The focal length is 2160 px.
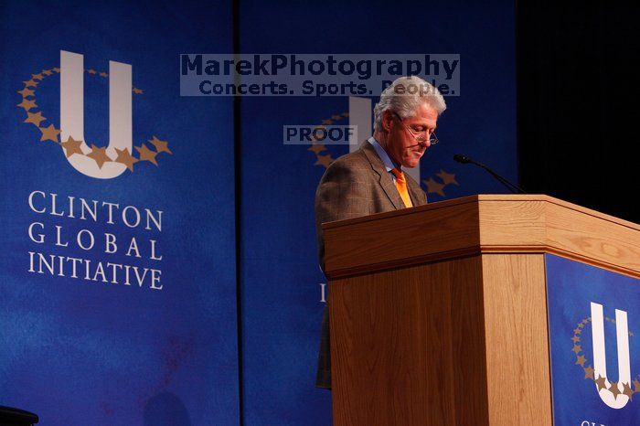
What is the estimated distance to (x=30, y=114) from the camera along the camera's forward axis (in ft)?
26.7

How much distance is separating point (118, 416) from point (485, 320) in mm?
3564

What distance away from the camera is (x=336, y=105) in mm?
9266

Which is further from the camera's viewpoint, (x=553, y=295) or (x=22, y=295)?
(x=22, y=295)

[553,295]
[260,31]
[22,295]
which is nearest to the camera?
[553,295]

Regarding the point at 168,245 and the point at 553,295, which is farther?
the point at 168,245

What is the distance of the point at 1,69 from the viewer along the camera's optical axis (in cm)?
811

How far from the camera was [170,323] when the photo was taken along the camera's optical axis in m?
8.39

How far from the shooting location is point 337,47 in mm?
9320

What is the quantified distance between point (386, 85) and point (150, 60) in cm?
114

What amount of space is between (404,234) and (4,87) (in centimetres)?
336

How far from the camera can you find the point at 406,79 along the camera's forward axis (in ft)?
22.6

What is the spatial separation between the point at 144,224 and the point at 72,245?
444mm

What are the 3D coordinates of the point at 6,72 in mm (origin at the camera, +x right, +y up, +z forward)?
(-1180, 529, 8125)

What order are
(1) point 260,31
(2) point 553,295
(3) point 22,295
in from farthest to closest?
(1) point 260,31 > (3) point 22,295 > (2) point 553,295

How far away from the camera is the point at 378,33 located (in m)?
9.44

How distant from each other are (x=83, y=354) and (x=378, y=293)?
3033 millimetres

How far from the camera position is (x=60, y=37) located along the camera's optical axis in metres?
8.37

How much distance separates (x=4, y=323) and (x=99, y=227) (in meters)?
0.69

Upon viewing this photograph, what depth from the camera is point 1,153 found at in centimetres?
798

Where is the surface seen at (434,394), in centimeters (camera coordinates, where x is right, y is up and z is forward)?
(26, -41, 483)

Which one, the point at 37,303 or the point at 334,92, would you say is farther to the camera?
the point at 334,92

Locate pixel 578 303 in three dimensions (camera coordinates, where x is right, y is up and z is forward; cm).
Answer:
(58, -20, 485)
